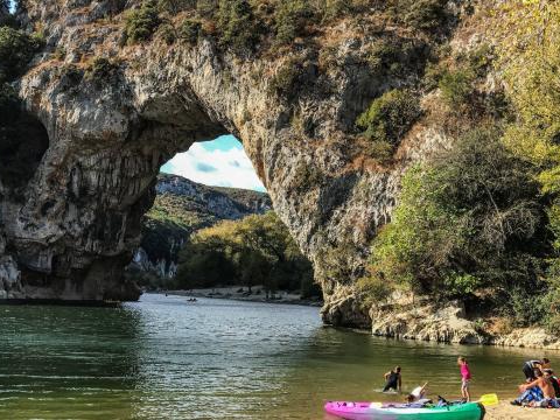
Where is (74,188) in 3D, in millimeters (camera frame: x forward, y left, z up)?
(68660, 23705, 2486)

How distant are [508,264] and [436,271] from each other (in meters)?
4.07

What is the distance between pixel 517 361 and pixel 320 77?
103ft

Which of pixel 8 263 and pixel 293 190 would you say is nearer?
pixel 293 190

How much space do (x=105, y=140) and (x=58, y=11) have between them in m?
22.2

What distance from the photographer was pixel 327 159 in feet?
161

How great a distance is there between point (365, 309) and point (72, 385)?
2974 centimetres

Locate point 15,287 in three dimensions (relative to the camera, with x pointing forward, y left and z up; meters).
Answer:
(67.61, 30.09, -8.84)

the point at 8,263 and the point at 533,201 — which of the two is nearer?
the point at 533,201

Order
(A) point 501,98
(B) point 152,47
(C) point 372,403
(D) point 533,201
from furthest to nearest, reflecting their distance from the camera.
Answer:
1. (B) point 152,47
2. (A) point 501,98
3. (D) point 533,201
4. (C) point 372,403

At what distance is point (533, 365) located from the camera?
18561 mm

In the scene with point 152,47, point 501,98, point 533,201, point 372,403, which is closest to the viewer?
point 372,403

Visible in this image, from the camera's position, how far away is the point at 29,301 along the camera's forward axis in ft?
210

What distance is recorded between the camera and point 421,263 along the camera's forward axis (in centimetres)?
3728

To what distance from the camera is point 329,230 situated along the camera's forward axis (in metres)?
47.7

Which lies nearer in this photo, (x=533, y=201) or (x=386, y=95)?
(x=533, y=201)

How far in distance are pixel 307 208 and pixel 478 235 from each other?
1617 centimetres

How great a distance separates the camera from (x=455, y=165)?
123ft

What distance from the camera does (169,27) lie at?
61479mm

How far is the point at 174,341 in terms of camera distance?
32395mm

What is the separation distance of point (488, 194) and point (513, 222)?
7.67 ft

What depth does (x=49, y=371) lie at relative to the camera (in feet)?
68.3

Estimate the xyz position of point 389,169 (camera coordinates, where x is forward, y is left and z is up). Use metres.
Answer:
(46.18, -8.23, 3.04)
